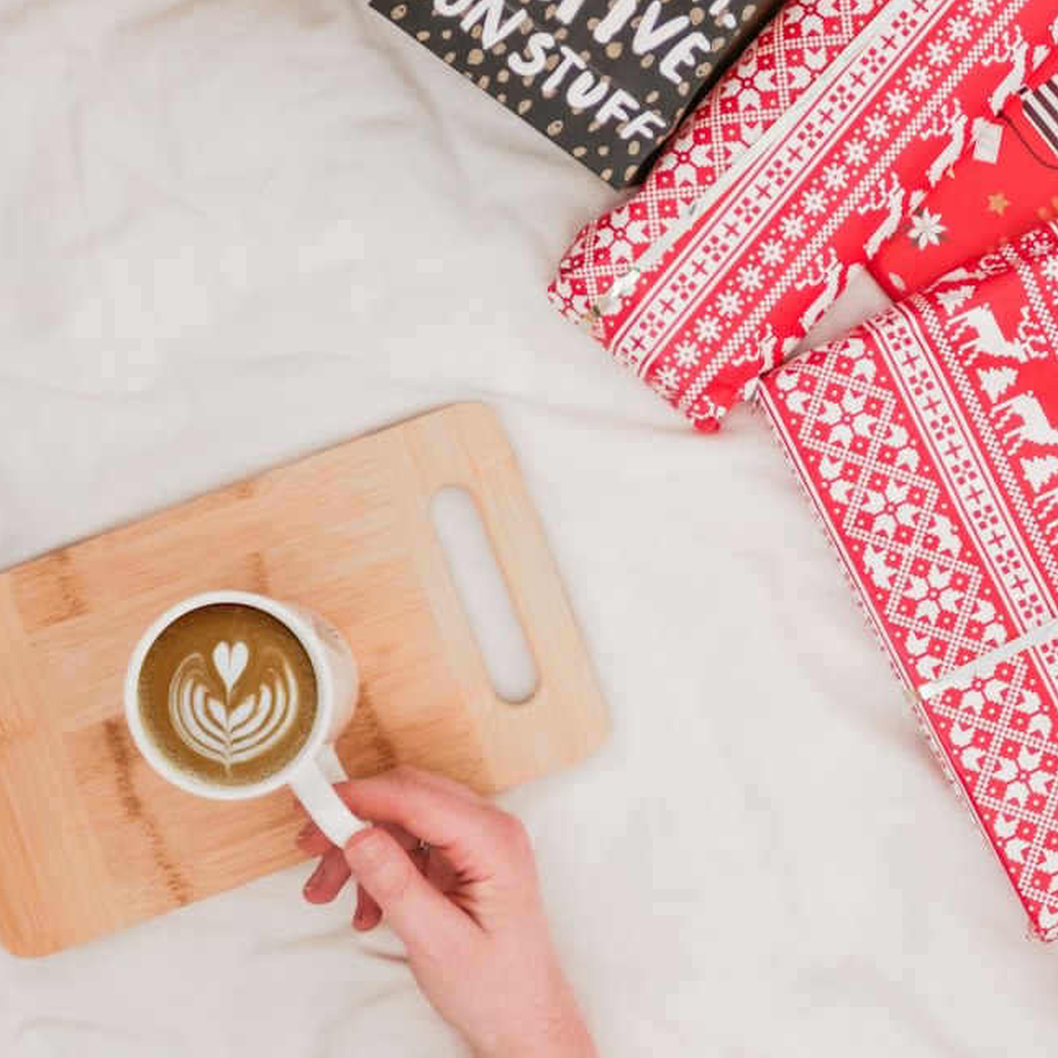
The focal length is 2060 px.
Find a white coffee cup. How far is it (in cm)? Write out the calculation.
Pixel: (323, 725)
Edges: (161, 614), (363, 824)
Span in the image = sqrt((363 - 161)^2 + (824 - 614)^2) = 291 px
True span ≈ 11.7 cm
Depth = focal length * true span / span in the image = 2060 * 11.7 / 291 = 82.8 cm
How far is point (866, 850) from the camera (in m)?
0.96
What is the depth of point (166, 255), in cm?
97.3
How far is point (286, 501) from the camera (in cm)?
94.6
